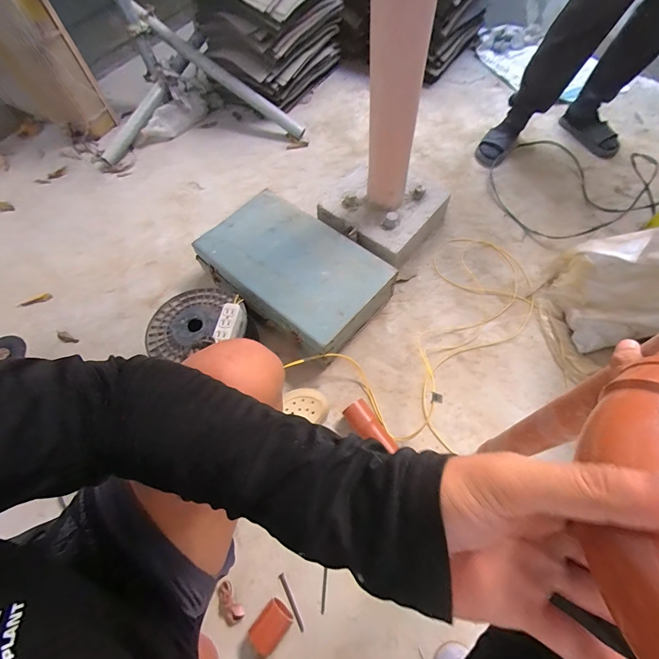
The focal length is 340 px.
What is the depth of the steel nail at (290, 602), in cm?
67.2
